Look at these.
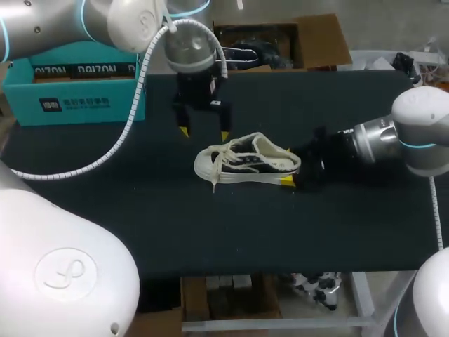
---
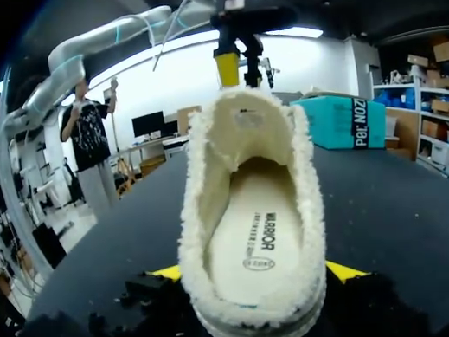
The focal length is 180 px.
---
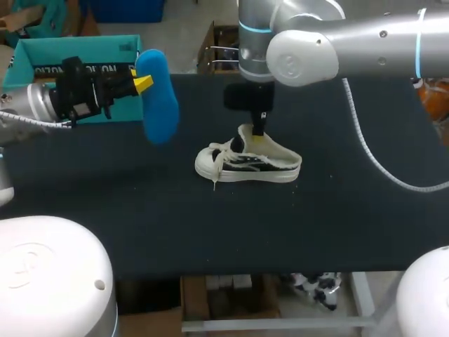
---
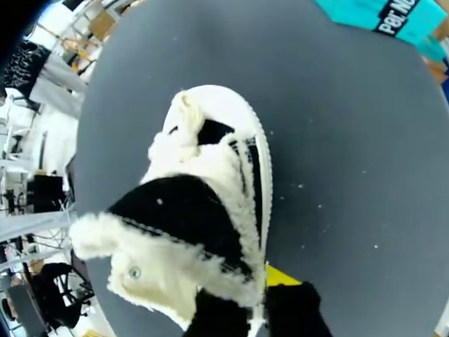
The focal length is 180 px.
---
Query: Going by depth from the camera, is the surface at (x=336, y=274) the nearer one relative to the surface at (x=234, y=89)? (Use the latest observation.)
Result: yes
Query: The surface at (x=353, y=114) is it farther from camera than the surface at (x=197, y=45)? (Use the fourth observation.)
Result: no
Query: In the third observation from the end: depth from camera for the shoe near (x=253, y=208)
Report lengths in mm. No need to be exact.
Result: 135 mm
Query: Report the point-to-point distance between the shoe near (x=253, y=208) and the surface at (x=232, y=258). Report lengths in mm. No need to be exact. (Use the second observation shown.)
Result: 53 mm
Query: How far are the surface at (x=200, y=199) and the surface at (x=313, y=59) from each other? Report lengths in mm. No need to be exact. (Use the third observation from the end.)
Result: 4044 mm
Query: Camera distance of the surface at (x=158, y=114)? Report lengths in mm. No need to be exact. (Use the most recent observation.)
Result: 214 mm
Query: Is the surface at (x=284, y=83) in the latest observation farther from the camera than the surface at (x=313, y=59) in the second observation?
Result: no
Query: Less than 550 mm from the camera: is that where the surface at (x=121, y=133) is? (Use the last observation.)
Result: yes
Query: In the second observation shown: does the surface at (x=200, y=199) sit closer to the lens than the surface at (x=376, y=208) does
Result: yes
